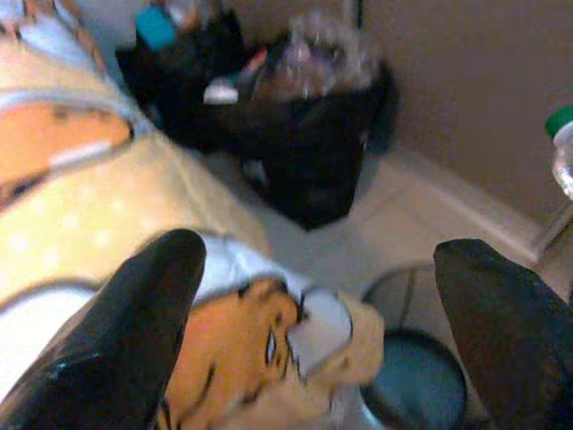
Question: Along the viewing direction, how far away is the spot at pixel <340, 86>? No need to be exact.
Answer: Approximately 785 mm

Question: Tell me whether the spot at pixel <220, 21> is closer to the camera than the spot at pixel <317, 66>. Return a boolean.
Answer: False

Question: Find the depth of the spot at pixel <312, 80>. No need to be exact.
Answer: Approximately 804 mm

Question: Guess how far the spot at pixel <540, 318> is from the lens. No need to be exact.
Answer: Approximately 63 mm

